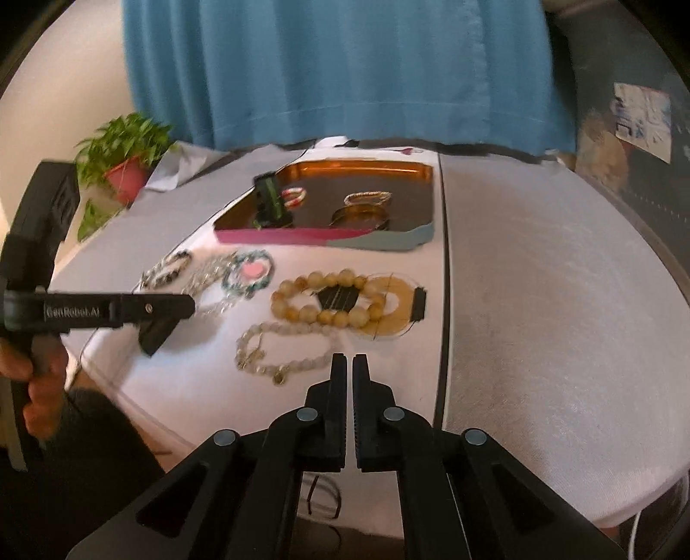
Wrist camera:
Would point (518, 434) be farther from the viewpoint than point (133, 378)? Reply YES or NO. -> NO
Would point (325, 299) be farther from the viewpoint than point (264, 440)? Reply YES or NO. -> YES
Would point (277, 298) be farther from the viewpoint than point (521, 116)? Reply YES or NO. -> NO
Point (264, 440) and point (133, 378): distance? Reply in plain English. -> The distance separating point (264, 440) and point (133, 378) is roughly 16.9 cm.
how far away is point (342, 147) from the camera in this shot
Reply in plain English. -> From the lens, point (342, 147) is about 60.2 cm away.
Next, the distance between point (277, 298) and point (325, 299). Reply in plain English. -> The distance of point (277, 298) from point (325, 299) is about 3.6 cm.
